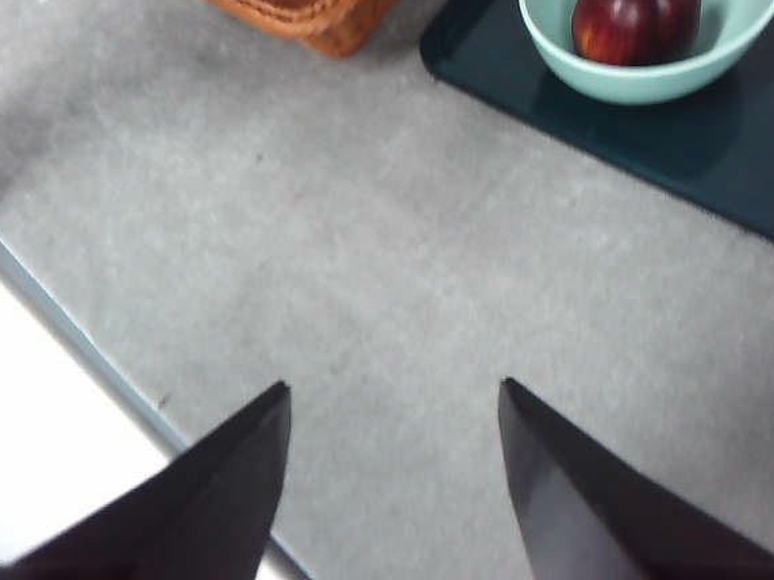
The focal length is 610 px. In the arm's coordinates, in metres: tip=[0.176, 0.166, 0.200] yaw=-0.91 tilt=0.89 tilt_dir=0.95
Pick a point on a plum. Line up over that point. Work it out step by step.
Plum: at (634, 7)
Spot straight below the gripper: (519, 490)
Error right in the image ~ 0.080 m
Error up in the image ~ 0.209 m
Image right, in the arm's axes = (cos(yaw), sin(yaw)) = (cos(-0.91), sin(-0.91)) = (0.614, -0.790)
Image up, in the arm's axes = (-sin(yaw), cos(yaw)) = (0.790, 0.614)
Move = error right * image right + error up * image up = 0.080 * (0.614, -0.790) + 0.209 * (0.790, 0.614) = (0.214, 0.065) m
New position = tip + move = (0.176, 0.166) + (0.214, 0.065) = (0.390, 0.231) m
Distance to move = sqrt(0.214**2 + 0.065**2) = 0.224 m
Lined up to begin with (within 0.02 m)? 0.224 >= 0.02, so no
